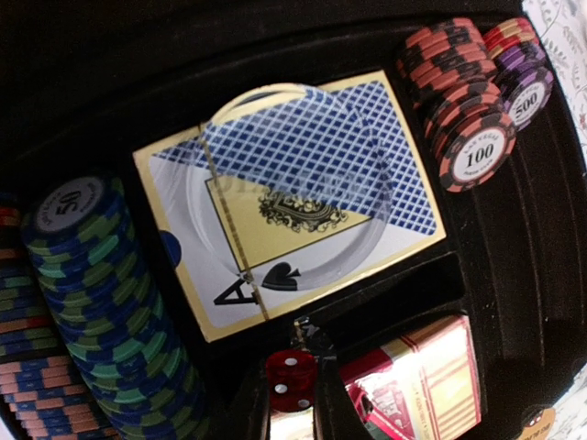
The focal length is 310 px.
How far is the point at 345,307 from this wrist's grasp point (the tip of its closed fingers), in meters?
0.031

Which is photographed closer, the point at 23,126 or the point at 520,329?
the point at 23,126

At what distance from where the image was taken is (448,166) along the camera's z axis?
0.345 feet

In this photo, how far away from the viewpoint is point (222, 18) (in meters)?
0.078

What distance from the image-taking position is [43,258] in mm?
72

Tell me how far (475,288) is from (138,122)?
151mm

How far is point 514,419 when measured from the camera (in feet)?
0.342

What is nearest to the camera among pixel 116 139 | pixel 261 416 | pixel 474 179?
pixel 261 416

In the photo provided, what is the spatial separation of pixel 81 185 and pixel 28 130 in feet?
0.086

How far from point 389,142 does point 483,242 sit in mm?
73

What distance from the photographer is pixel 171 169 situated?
89 mm

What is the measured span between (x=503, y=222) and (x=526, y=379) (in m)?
0.088

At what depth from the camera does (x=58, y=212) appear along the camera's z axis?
80 millimetres

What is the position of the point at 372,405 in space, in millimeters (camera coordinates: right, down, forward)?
(30, 70, 98)

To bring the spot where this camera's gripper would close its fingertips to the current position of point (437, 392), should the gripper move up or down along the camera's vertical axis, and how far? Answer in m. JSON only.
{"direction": "down", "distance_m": 0.020}

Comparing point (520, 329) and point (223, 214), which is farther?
point (520, 329)

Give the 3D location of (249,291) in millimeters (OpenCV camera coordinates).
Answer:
(-12, 23, 93)

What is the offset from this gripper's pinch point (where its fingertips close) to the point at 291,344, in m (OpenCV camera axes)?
(0.000, -0.007, 0.009)

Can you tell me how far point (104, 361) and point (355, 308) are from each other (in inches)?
3.47

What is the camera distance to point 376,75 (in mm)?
100

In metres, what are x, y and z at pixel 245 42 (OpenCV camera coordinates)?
(-0.013, -0.050, 0.081)

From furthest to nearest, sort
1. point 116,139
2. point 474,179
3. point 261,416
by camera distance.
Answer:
point 474,179, point 116,139, point 261,416

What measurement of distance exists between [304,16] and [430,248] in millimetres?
90

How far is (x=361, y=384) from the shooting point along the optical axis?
0.098 meters

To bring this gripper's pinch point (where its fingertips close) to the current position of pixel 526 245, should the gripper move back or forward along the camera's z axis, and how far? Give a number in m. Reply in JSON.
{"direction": "forward", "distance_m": 0.021}

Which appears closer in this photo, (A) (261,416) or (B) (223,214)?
(A) (261,416)

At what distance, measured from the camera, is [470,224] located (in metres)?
0.127
